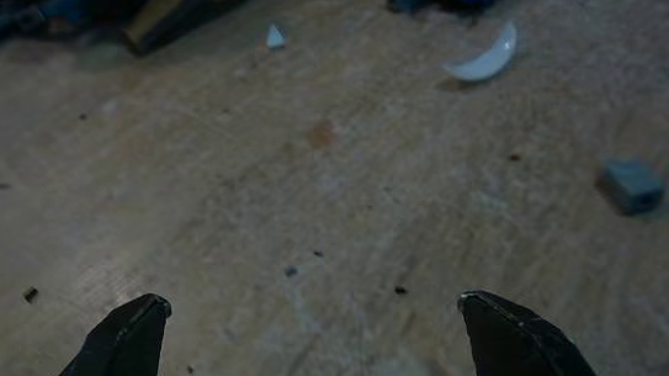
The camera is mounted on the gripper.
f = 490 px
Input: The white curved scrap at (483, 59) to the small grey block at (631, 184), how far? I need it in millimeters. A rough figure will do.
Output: 81 millimeters
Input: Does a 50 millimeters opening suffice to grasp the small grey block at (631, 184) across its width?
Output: yep
